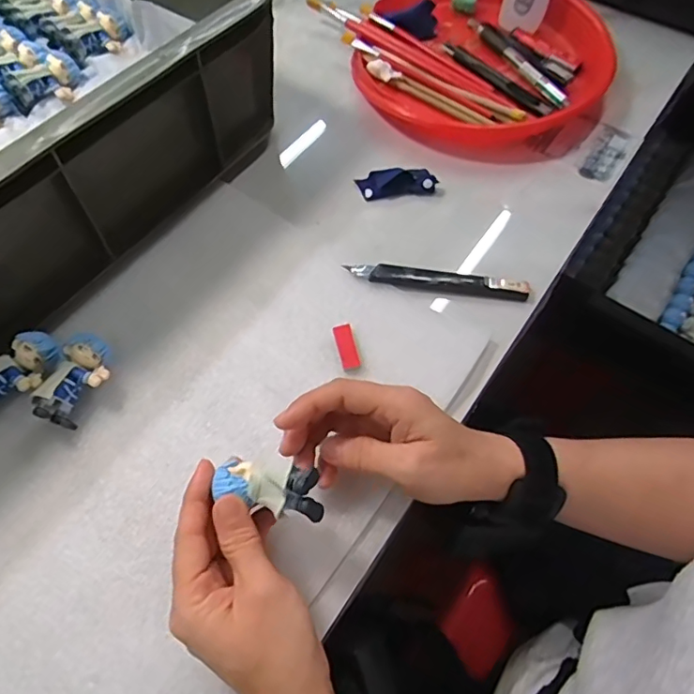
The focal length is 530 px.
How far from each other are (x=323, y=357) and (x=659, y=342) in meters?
0.403

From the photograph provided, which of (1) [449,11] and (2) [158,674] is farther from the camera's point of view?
(1) [449,11]

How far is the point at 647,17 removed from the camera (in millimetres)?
571

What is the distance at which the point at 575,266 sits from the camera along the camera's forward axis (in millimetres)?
659

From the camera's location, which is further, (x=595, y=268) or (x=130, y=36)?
(x=595, y=268)

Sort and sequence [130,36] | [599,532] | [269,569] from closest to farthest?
1. [269,569]
2. [599,532]
3. [130,36]

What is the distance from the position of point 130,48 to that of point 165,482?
40.9 centimetres

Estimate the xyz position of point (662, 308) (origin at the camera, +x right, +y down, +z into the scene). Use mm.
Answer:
(372, -46, 630)

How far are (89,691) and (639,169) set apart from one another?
2.690 ft

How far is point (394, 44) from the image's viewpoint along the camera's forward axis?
53.4 centimetres

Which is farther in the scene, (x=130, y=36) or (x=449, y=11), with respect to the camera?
(x=449, y=11)

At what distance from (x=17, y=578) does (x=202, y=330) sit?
0.189 m

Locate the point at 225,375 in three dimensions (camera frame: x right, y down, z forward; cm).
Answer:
(-8.5, 2.0, 37.6)

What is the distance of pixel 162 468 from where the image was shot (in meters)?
0.344

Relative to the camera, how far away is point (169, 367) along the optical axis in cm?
37.6

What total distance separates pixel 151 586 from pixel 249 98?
14.62 inches

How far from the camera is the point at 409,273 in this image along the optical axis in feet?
1.359

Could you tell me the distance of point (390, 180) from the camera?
17.84 inches

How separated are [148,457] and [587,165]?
1.441ft

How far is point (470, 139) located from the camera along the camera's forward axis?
475mm

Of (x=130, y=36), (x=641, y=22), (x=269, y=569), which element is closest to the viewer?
(x=269, y=569)

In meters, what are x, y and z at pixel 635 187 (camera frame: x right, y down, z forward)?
(0.388, -0.215, 0.718)

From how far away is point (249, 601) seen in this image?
25.4 centimetres
